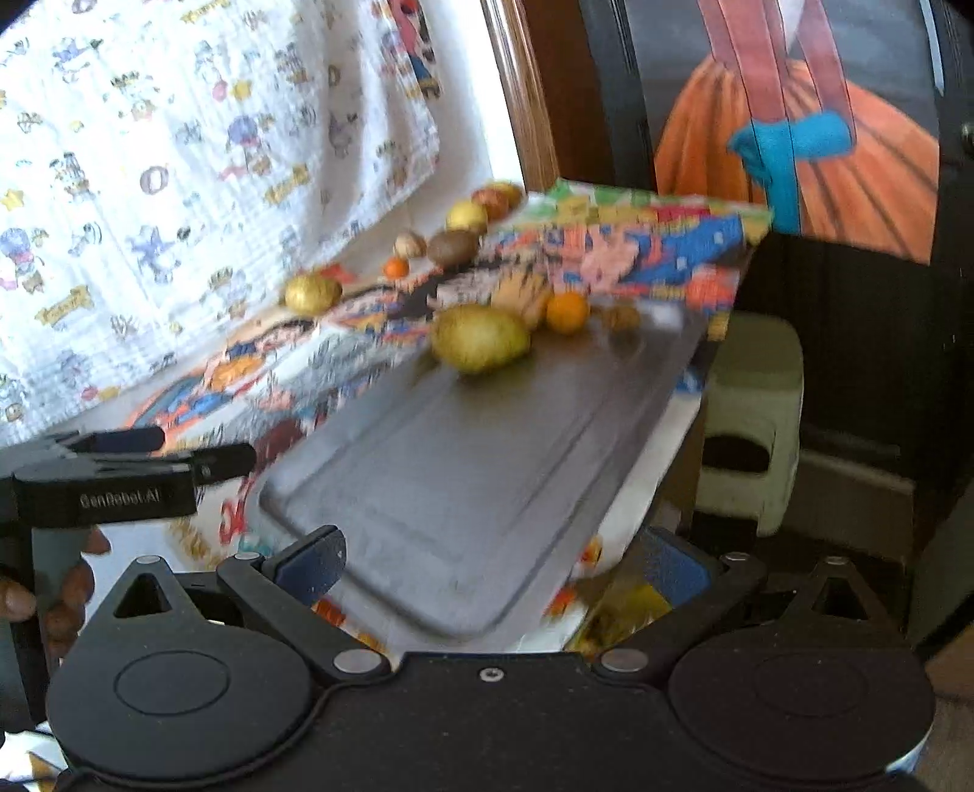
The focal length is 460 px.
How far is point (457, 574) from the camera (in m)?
0.195
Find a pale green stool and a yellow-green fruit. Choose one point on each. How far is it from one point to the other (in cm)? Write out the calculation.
Pale green stool: at (755, 421), depth ~ 68.9 cm
Yellow-green fruit: at (478, 339), depth ~ 30.0 cm
Gap in the image plane ~ 46.5 cm
Depth gap = 68.9 - 30.0 = 38.9 cm
Total distance = sqrt(gap in the image plane**2 + depth gap**2) = sqrt(46.5**2 + 38.9**2) = 60.6 cm
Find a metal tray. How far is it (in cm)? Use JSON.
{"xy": [475, 488], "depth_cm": 23.7}
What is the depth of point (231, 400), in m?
0.385
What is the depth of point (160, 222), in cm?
36.0
